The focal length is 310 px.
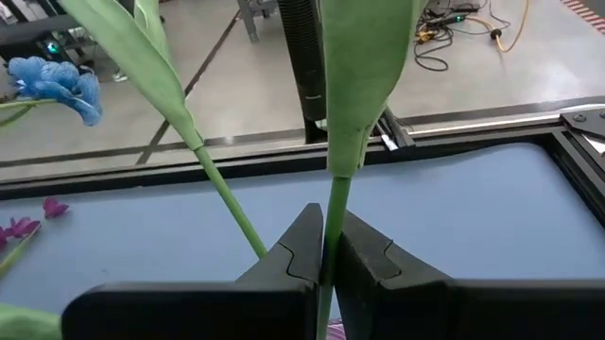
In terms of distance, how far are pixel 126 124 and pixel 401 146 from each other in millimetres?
2313

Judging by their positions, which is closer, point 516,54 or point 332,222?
point 332,222

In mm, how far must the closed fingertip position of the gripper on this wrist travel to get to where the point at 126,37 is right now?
100

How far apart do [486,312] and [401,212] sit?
0.242m

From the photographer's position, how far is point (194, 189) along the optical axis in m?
0.345

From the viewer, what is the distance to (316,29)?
110.2 centimetres

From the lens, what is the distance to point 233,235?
0.288 metres

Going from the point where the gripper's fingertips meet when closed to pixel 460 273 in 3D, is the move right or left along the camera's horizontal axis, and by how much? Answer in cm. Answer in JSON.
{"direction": "right", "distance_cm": 10.4}

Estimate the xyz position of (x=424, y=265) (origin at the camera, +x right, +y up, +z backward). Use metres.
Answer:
(0.026, -0.021, -0.065)

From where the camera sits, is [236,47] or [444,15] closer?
[444,15]

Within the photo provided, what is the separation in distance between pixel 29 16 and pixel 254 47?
2042 mm

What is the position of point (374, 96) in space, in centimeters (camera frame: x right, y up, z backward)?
(1.7, 1.6, -7.1)

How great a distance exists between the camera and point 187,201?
333 millimetres

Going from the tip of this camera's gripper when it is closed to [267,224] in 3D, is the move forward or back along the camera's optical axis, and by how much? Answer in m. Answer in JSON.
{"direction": "forward", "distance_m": 0.180}

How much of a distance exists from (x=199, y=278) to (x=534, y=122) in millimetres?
335

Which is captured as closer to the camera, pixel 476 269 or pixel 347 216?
pixel 347 216

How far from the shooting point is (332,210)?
8.6cm

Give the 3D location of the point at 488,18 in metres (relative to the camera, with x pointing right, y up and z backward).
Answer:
(1.388, 1.098, -2.248)

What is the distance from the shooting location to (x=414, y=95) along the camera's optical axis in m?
1.770

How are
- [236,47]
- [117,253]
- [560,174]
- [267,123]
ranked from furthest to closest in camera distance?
[236,47], [267,123], [117,253], [560,174]

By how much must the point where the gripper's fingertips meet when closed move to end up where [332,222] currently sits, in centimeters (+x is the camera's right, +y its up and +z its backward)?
(-0.2, 0.2, 2.2)

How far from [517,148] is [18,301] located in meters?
0.489

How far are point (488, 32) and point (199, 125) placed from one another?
206.6 cm

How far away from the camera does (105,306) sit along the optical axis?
3.2 centimetres

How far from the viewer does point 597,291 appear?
35mm

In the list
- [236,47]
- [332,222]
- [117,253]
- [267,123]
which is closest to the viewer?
[332,222]

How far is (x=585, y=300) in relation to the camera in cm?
3.5
